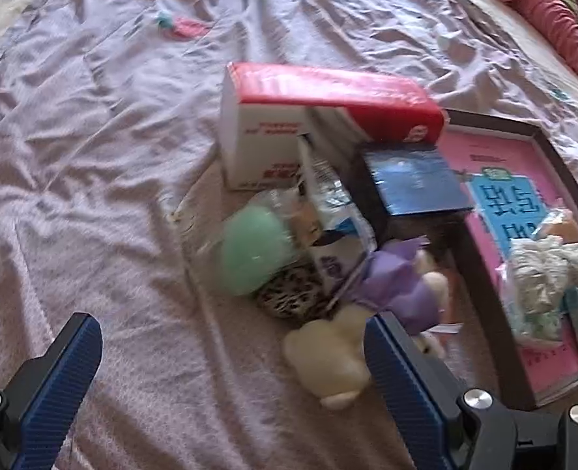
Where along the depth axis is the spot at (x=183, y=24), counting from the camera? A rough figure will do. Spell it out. Four hundred fifty-six millimetres.
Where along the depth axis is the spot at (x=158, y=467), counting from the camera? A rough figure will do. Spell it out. One hundred ninety millimetres.
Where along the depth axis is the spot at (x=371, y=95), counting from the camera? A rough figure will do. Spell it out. Three hundred three millimetres.
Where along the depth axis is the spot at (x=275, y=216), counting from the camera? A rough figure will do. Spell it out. Two hundred sixty-one millimetres.
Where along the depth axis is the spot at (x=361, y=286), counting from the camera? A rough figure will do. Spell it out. Two hundred thirty-one millimetres.
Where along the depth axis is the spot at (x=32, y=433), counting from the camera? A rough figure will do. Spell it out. Sixty-three millimetres.
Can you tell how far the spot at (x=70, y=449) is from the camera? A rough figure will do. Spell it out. One hundred eighty-two millimetres.
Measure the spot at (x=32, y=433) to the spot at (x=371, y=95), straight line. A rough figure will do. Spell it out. Three hundred nine millimetres.
